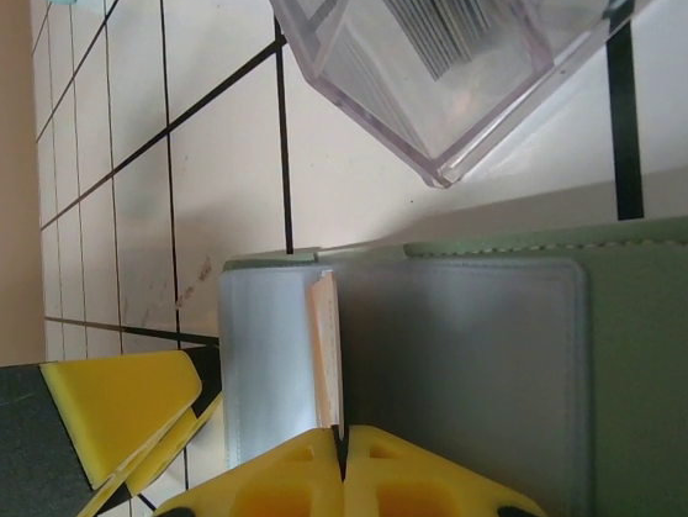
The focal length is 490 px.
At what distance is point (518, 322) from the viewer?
0.077 meters

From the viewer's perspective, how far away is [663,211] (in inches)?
3.00

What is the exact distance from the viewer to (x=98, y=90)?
33.5 centimetres

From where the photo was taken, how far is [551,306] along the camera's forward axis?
7.4 centimetres

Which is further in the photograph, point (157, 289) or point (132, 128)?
point (132, 128)

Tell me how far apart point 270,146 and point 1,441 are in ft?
0.374

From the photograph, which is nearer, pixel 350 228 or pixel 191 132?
pixel 350 228

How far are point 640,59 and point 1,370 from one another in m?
0.156

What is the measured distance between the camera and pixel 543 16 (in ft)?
0.276

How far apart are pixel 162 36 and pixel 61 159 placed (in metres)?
0.270

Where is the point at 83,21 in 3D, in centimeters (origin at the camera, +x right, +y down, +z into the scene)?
(-19.5, -17.7, 36.3)

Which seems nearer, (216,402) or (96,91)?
(216,402)

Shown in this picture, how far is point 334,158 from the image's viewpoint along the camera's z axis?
13.8 centimetres

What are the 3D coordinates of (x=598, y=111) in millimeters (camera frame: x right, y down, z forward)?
(43, -25, 84)

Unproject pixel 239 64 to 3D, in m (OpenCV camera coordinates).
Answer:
(-0.038, -0.071, 0.180)

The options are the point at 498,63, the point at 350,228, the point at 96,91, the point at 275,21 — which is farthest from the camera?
the point at 96,91

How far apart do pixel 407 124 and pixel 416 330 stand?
0.049 metres

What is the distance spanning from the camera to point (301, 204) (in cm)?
15.1

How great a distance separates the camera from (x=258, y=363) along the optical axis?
0.151 metres

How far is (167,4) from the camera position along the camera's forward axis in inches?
9.22

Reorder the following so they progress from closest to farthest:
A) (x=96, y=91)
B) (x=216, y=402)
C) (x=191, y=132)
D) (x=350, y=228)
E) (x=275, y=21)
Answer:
(x=350, y=228)
(x=275, y=21)
(x=216, y=402)
(x=191, y=132)
(x=96, y=91)
